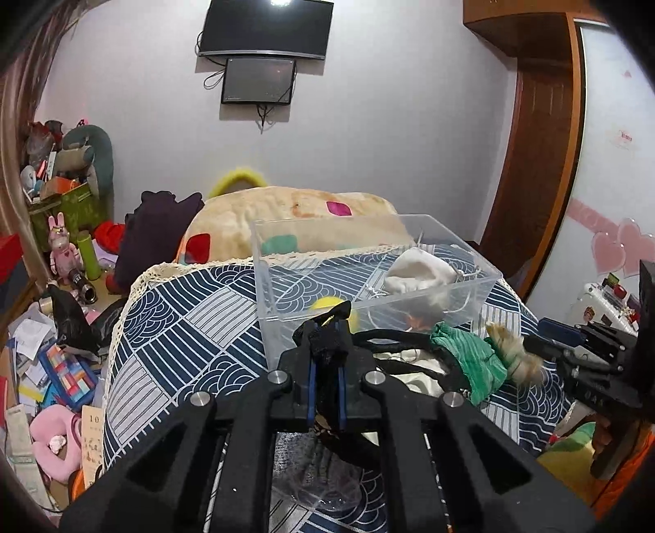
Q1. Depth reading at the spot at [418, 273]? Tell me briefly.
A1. Depth: 26.2 centimetres.

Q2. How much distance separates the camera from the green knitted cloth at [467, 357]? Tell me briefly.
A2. Roughly 17.1 centimetres from the viewpoint.

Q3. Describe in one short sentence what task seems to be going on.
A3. The robot seems to be sorting cloth items into or out of a clear plastic bin.

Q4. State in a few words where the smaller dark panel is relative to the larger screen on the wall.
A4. Directly below the larger screen

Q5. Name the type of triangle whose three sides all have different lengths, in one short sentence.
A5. It is called a scalene triangle.

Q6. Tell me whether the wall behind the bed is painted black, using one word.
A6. No

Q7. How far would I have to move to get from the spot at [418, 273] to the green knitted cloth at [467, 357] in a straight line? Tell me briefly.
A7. Just about 11.3 centimetres.

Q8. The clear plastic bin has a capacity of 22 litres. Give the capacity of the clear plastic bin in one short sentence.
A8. The clear plastic bin holds 22 litres.

